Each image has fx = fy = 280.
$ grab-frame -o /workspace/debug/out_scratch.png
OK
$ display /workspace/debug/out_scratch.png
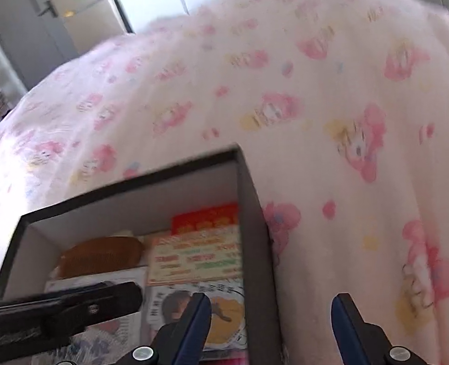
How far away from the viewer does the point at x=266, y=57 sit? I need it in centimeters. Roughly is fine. About 49 centimetres
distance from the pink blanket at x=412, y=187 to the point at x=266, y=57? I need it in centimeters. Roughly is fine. About 37 centimetres
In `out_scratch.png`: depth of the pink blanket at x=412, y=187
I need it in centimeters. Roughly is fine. About 23 centimetres
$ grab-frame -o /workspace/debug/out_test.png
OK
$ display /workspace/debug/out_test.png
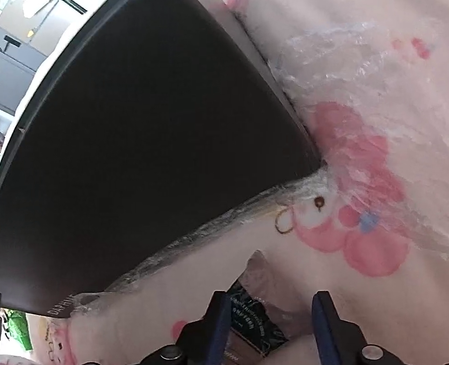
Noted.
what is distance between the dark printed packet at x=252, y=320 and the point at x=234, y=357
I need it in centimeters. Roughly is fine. About 2 centimetres
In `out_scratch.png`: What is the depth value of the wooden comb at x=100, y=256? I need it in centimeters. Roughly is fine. About 29 centimetres
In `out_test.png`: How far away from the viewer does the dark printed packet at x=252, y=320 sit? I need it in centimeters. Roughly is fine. About 12 centimetres
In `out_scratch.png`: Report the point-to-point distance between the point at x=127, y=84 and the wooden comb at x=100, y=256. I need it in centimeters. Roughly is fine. About 50 centimetres
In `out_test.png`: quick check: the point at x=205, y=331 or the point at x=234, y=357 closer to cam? The point at x=205, y=331
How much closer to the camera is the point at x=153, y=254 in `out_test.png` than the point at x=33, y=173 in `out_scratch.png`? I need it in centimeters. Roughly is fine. 36 centimetres
